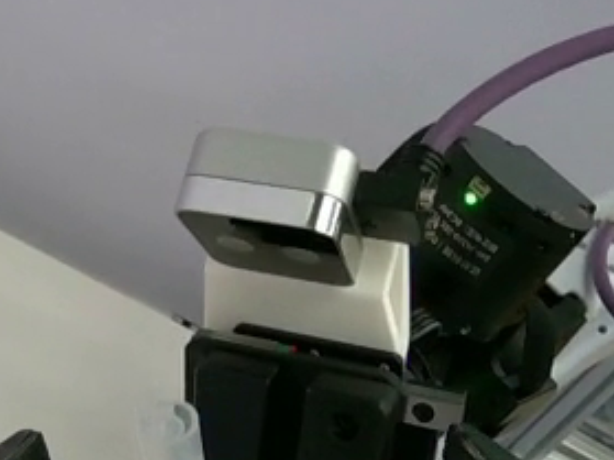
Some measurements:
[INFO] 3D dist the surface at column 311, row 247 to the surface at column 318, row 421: 4.5 cm
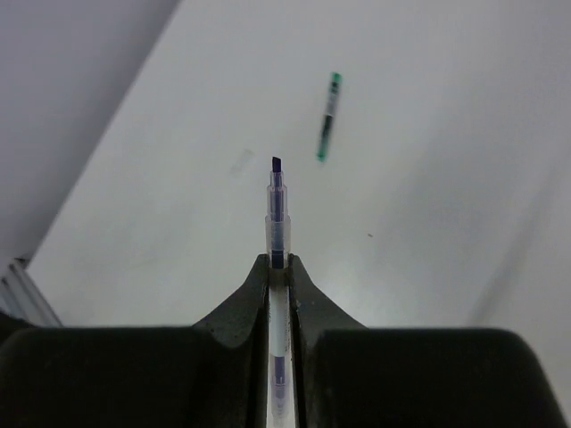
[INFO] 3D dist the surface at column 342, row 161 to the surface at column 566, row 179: 20.5 cm
